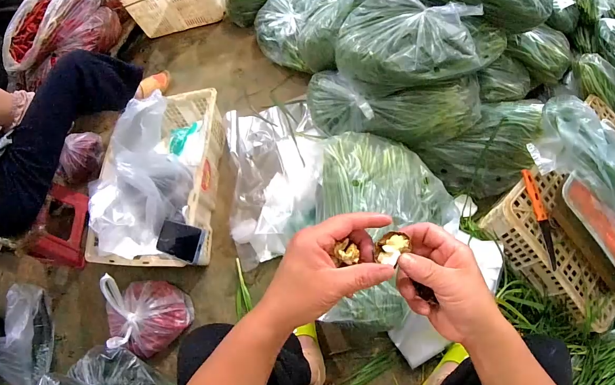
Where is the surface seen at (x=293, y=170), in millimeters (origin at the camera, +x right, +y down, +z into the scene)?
(-35, -56, 820)

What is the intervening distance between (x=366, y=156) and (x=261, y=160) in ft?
1.08

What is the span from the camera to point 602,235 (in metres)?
0.42

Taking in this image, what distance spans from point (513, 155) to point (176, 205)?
0.80 m

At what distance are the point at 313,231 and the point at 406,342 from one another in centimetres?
51.4

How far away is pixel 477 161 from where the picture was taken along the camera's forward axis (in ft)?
2.27

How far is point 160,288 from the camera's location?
0.74 meters

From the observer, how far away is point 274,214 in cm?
73.3

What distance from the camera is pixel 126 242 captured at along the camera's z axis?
712 millimetres

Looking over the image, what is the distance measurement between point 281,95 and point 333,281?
2.701ft

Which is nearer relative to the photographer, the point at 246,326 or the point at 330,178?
the point at 246,326

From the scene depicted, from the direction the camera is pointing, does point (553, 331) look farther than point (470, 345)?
Yes

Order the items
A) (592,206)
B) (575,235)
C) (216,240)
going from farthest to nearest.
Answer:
(216,240) → (575,235) → (592,206)

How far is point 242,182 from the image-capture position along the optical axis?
0.84 metres

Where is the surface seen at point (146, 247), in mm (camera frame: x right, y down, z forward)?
(-395, 125, 710)

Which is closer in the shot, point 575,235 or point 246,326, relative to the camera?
point 246,326

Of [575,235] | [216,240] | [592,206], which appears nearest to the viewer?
[592,206]

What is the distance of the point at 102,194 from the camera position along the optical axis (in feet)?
2.32

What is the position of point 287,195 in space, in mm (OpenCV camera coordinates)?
(-49, 7, 781)

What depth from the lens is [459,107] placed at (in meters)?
0.64

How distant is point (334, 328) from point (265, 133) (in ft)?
1.84

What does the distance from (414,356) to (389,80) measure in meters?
0.59

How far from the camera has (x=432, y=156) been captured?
72.4cm
